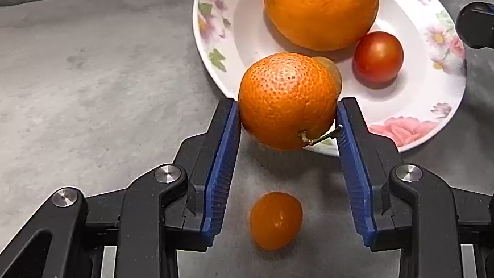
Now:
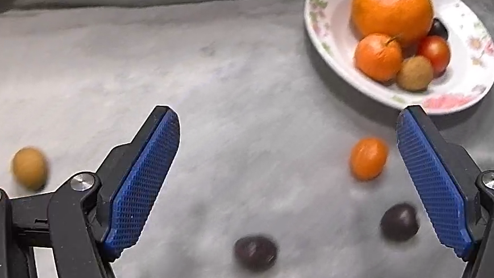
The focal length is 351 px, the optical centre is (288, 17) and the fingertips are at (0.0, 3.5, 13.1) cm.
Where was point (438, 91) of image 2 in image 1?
[385, 111]
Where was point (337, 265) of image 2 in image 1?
out of view
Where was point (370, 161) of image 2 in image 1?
[277, 228]
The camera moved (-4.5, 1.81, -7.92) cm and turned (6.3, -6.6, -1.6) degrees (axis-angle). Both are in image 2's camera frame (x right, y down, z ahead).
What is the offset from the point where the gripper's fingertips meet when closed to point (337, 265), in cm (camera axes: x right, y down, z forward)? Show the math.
Match in image 1: out of view, so can't triangulate
Depth ~ 16.1 cm
Right of the camera ~ 2.8 cm
Down from the camera ~ 14.1 cm
From the fingertips = (right, down, depth) - fingertips = (2.8, 14.1, 16.1) - (0.0, 3.5, 13.1) = (2.8, 10.6, 3.0) cm
Would the fingertips close on that exact spot? no
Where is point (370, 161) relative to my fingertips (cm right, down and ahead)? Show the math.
Match in image 1: (277, 228)
Lens distortion: too large to triangulate
Depth ~ 20.3 cm
Right of the camera ~ 5.2 cm
Down from the camera ~ 9.0 cm
From the fingertips = (right, down, depth) - fingertips = (5.2, 9.0, 20.3) - (0.0, 3.5, 13.1) = (5.2, 5.5, 7.2) cm
Would the fingertips close on that exact spot? no
